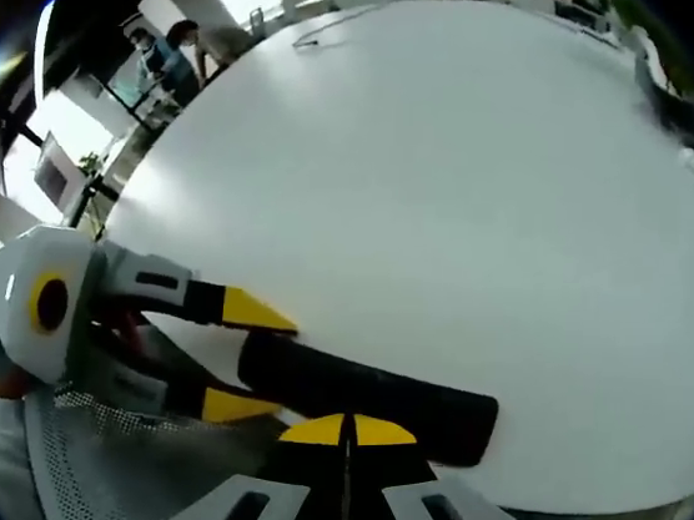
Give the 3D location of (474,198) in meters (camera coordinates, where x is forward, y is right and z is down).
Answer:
(0.165, 0.088, -0.044)

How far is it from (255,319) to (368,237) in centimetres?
9.2

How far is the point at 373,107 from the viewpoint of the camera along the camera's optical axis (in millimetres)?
249

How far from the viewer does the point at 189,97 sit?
1.72 m

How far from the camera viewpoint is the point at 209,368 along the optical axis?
0.588 feet

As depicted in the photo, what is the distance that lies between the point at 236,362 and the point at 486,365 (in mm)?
168

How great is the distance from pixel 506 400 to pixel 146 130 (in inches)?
100.06

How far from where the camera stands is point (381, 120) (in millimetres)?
235

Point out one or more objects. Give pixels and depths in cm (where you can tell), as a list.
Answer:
- person [162,51]
- remote [368,397]: 11.9 cm

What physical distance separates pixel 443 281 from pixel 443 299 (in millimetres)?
12

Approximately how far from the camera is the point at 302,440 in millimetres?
76

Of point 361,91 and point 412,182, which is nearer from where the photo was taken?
point 412,182

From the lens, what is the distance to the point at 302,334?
0.544 feet

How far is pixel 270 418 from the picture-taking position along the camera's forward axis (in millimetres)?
144

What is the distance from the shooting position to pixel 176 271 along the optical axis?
133 millimetres

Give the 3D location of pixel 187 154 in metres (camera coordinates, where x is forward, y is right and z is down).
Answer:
(0.396, -0.290, -0.204)

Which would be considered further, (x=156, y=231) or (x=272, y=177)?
(x=156, y=231)

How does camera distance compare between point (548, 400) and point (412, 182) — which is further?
point (412, 182)
